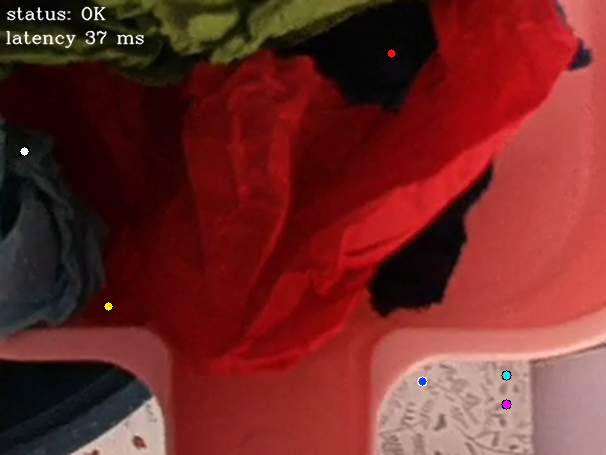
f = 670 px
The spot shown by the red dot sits 84 mm from the camera.
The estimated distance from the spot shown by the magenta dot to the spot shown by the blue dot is 224 mm.
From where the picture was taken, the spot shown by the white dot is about 86 mm away.
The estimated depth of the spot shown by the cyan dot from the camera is 903 mm.
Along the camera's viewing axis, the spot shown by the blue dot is 727 mm out.
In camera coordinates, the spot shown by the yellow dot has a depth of 88 mm.
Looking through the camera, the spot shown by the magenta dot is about 877 mm away.
